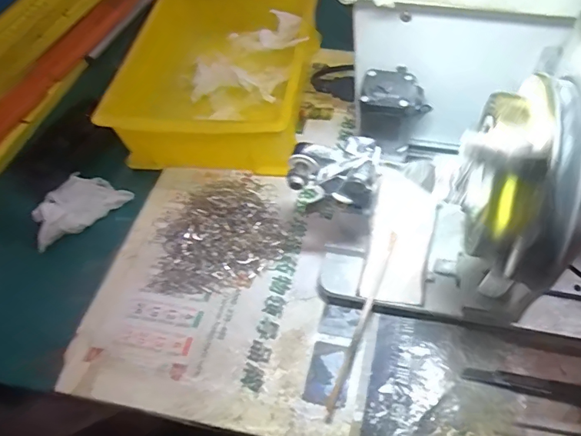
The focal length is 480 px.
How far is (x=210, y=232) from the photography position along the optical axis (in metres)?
0.437

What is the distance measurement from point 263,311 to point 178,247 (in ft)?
0.324

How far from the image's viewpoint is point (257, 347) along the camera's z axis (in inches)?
15.18

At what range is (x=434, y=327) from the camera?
0.370 meters

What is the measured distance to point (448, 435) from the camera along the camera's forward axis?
32.8cm

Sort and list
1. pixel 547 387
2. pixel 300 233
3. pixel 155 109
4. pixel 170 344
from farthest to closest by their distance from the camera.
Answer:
pixel 155 109, pixel 300 233, pixel 170 344, pixel 547 387

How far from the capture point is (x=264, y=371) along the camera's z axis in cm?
37.4

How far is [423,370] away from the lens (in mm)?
354

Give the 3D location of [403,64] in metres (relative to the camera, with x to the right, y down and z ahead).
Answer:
(0.096, -0.130, 0.386)

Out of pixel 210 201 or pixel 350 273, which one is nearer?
pixel 350 273

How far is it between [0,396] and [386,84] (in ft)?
3.905

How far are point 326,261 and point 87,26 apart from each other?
0.427 meters

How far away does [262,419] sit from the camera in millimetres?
354

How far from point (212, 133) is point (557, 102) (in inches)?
11.36

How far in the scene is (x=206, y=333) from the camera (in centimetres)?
39.6

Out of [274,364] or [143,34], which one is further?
[143,34]

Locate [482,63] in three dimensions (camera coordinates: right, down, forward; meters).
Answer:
(0.156, -0.125, 0.363)

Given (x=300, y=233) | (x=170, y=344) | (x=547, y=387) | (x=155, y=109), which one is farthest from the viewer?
(x=155, y=109)

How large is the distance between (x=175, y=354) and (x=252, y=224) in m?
0.125

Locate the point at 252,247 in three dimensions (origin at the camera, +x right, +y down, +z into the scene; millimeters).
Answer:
(-32, 25, 431)

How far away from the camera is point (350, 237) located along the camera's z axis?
388 mm

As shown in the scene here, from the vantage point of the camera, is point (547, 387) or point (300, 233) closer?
point (547, 387)

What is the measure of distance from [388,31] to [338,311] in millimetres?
228
